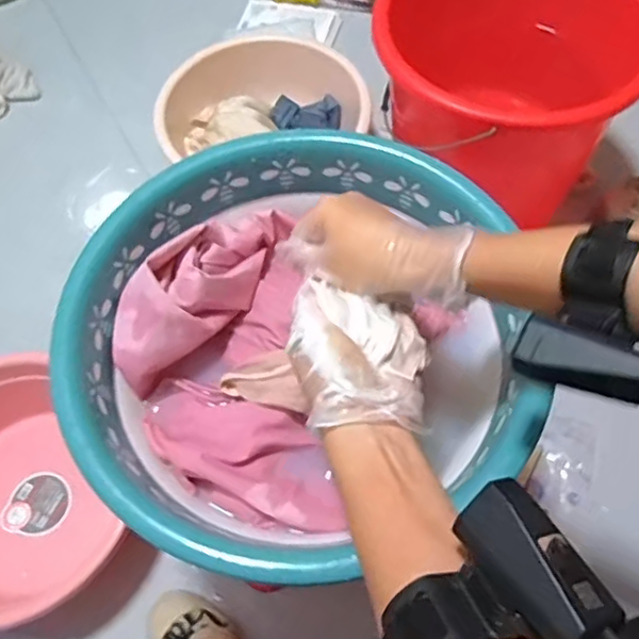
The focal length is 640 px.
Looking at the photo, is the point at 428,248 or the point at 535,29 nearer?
the point at 428,248

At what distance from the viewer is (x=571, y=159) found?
2.918 feet

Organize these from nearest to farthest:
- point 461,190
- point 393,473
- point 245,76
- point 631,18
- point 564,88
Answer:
point 393,473, point 461,190, point 631,18, point 564,88, point 245,76

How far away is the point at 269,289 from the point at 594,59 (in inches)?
25.23

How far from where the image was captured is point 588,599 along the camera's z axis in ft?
0.80

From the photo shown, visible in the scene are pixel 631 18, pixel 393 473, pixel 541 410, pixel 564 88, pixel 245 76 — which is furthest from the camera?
pixel 245 76

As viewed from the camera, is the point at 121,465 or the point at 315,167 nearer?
the point at 121,465

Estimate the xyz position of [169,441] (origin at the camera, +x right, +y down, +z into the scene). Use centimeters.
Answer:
(-12.1, 9.9, 51.3)

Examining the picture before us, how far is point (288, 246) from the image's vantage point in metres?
0.46

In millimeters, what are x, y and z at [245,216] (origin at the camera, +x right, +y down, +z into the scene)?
(-69, -95, 593)

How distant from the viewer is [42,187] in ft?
3.53

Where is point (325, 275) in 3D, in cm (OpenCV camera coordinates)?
(0.4, -3.0, 43.7)

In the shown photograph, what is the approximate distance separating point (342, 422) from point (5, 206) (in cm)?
90.0

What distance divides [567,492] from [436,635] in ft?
1.96

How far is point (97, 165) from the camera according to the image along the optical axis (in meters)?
1.12

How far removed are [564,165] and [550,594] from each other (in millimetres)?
768

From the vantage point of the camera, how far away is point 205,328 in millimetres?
529

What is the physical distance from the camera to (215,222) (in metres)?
0.59

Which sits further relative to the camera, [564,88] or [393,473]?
[564,88]

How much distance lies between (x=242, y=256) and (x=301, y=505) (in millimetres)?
234

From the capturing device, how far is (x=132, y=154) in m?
1.12

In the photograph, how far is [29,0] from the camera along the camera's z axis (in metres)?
1.29

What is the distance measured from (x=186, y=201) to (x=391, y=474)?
345 mm
